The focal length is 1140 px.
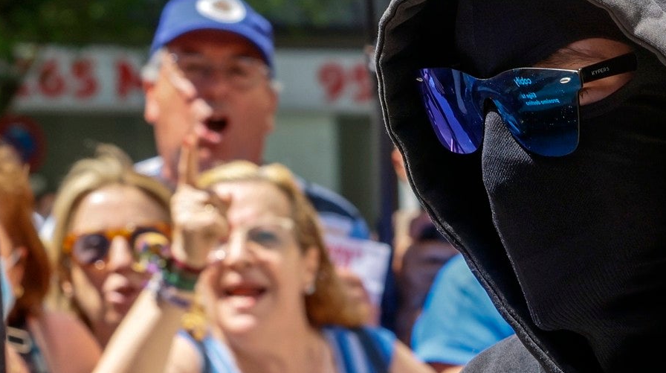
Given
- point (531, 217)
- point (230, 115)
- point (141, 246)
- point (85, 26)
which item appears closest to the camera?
point (531, 217)

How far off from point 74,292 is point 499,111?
2.51 meters

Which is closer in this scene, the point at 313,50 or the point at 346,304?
the point at 346,304

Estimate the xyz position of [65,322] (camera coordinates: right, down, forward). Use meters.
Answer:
(-0.79, 0.40, 3.40)

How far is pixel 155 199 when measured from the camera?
3.80 metres

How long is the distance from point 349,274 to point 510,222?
8.52ft

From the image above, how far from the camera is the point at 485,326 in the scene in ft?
10.9

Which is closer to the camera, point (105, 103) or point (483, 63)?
point (483, 63)

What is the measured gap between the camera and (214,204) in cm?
331

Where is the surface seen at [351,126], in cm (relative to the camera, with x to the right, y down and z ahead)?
(27, -87, 1670)

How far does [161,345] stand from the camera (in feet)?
10.1

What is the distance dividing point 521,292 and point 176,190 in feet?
7.74

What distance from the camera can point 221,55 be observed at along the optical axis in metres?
4.52

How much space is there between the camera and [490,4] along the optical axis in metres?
1.58

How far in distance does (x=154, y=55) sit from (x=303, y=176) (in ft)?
39.2

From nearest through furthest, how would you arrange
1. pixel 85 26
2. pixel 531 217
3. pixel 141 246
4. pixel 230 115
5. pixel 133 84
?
pixel 531 217 < pixel 141 246 < pixel 230 115 < pixel 85 26 < pixel 133 84

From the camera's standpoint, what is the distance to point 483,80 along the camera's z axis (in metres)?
1.57

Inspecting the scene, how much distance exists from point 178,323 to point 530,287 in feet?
5.85

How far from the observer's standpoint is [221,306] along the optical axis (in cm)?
348

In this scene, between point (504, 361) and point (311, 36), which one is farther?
point (311, 36)

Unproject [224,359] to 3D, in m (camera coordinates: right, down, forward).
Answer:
(-0.32, 0.51, 3.39)

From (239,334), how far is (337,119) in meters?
13.2

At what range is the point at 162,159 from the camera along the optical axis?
14.4 feet
